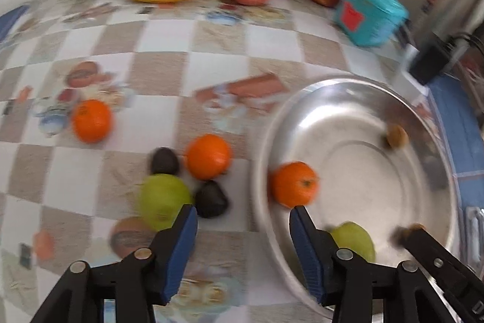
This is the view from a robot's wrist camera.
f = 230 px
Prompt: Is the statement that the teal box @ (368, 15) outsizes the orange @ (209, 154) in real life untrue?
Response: no

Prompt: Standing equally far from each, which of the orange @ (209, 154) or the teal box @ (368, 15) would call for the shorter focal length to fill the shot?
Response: the teal box

